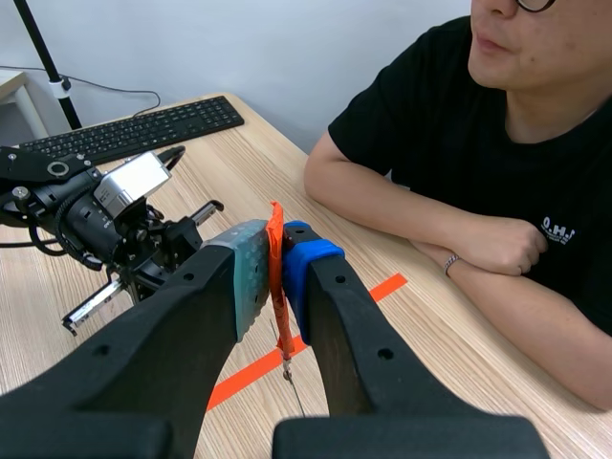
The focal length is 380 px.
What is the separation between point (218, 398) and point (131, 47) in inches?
32.21

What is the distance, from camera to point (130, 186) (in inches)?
10.08

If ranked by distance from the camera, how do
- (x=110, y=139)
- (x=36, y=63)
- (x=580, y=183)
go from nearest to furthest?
(x=580, y=183), (x=110, y=139), (x=36, y=63)

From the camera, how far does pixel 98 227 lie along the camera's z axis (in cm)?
30.6

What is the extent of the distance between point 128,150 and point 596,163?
0.74 m

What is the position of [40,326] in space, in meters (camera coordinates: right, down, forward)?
(-0.343, 0.126, 0.466)

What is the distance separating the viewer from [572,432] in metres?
0.41

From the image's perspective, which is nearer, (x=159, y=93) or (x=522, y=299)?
(x=522, y=299)

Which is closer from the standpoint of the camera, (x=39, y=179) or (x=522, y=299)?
(x=39, y=179)

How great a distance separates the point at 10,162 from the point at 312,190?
41.7 centimetres

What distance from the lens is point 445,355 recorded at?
0.47 metres

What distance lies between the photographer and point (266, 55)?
84.8 centimetres

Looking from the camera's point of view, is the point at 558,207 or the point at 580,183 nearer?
the point at 580,183

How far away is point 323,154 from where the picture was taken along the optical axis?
60.4 centimetres

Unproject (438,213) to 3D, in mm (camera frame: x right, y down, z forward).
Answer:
(182, -20, 538)

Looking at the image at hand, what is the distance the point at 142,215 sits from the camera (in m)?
0.32

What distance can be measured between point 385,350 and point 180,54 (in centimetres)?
95.8

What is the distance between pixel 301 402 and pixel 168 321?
392 mm

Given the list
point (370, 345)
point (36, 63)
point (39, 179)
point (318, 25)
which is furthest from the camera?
point (36, 63)

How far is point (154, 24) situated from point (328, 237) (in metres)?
0.64

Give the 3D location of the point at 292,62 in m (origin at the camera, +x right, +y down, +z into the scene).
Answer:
(-0.045, -0.377, 0.854)

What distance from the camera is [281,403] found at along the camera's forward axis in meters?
0.42

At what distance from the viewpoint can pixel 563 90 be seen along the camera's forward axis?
0.38 m
